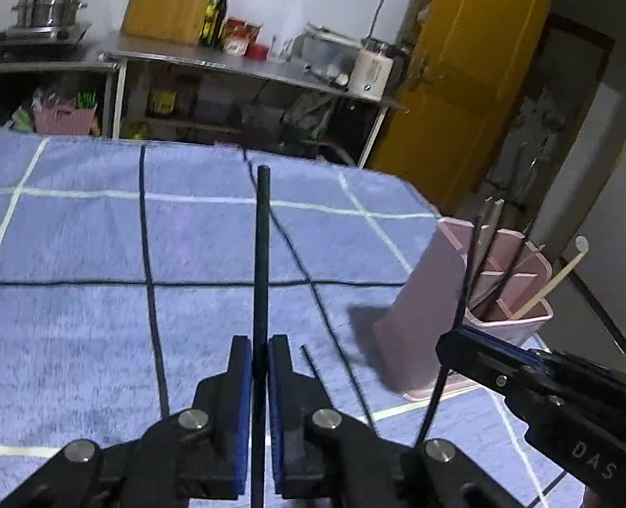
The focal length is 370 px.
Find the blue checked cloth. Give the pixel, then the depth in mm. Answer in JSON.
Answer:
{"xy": [53, 319], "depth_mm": 240}

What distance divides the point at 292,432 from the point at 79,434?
0.203m

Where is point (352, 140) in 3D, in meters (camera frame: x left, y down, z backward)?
(-0.192, -0.518, -1.632)

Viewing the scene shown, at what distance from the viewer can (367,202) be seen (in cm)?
60.3

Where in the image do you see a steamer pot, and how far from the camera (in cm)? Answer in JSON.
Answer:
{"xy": [53, 2], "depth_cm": 74.9}

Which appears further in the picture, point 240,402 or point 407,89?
point 407,89

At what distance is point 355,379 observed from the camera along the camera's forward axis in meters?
0.315

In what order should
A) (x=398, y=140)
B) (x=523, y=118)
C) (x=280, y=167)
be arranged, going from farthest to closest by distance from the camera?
(x=523, y=118) > (x=398, y=140) > (x=280, y=167)

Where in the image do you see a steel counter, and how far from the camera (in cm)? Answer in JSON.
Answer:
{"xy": [203, 59], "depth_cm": 106.4}

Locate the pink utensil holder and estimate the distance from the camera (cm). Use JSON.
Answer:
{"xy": [430, 313], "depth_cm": 30.1}

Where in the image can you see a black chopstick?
[261, 259]

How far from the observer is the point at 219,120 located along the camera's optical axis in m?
1.471

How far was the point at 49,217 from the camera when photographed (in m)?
0.320

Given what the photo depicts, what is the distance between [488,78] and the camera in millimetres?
1582

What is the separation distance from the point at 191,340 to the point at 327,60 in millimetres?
1433

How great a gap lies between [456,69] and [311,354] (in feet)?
5.395

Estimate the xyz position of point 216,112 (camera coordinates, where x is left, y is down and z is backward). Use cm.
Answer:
(39.5, -60.2, -144.2)

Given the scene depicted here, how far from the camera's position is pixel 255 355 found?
116 mm

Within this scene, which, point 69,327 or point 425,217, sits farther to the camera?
point 425,217

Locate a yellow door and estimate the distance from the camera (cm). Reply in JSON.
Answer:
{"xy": [472, 50], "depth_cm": 143.7}

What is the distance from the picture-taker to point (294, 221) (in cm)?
47.4

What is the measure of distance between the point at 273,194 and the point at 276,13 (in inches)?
50.85

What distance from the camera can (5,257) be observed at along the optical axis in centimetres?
25.7
